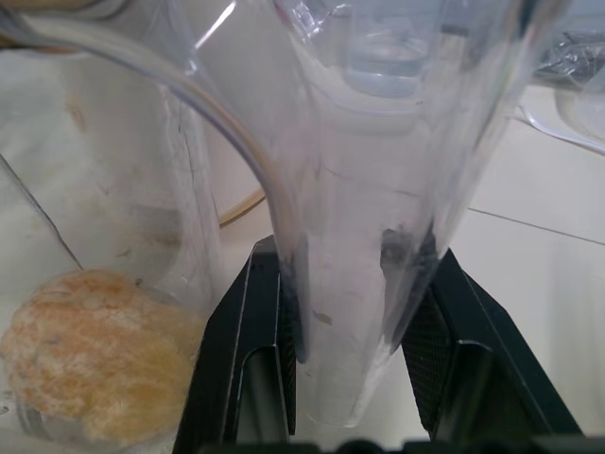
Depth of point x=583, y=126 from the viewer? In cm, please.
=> 33.8 cm from the camera.
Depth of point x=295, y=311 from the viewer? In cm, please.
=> 7.0 cm from the camera.
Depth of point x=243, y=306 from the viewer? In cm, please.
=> 6.5 cm from the camera.
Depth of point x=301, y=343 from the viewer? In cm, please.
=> 7.6 cm from the camera.
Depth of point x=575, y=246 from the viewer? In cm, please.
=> 23.8 cm from the camera.
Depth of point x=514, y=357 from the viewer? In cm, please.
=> 6.1 cm from the camera.
